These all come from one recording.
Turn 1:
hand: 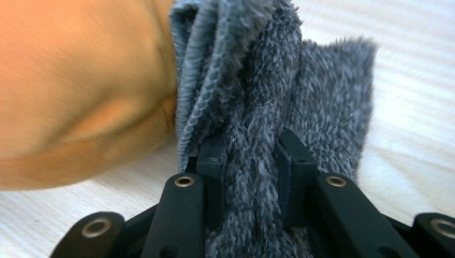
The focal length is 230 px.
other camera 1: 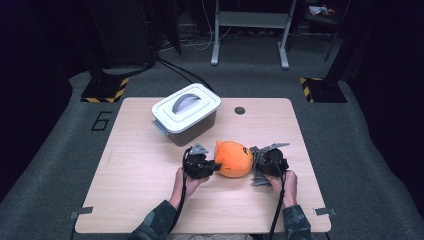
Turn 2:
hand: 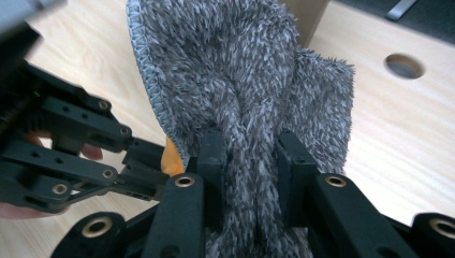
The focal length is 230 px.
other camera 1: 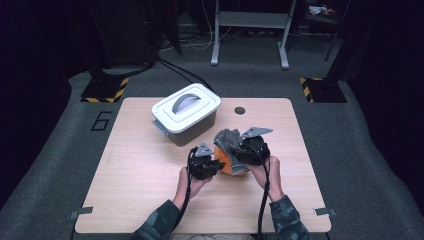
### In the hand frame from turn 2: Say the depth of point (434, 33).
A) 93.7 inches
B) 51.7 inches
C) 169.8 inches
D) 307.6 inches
B)

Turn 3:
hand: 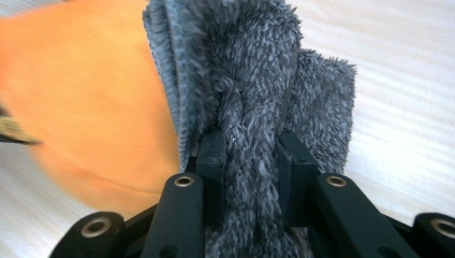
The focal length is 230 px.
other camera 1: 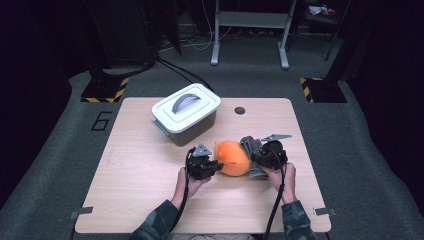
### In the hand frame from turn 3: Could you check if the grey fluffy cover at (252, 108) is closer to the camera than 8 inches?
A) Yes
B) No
A)

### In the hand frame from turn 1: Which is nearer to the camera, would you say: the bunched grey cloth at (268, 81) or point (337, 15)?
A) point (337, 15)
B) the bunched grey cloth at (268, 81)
B)

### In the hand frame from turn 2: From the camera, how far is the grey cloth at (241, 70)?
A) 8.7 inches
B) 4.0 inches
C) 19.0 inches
B)

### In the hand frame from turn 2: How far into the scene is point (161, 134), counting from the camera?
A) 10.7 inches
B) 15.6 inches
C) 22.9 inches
A)

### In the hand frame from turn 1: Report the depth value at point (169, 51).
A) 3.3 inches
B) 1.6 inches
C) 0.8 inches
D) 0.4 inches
A)

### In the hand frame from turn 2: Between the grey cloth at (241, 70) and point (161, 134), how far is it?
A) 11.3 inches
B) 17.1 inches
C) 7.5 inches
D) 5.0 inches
C)

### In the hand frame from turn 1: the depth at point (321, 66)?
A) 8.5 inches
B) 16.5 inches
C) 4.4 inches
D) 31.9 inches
C)

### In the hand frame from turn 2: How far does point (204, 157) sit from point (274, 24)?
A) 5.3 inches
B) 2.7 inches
B)

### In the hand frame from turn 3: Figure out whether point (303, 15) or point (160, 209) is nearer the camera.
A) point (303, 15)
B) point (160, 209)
B)

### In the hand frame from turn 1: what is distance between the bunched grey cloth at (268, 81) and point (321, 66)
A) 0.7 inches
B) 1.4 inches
B)

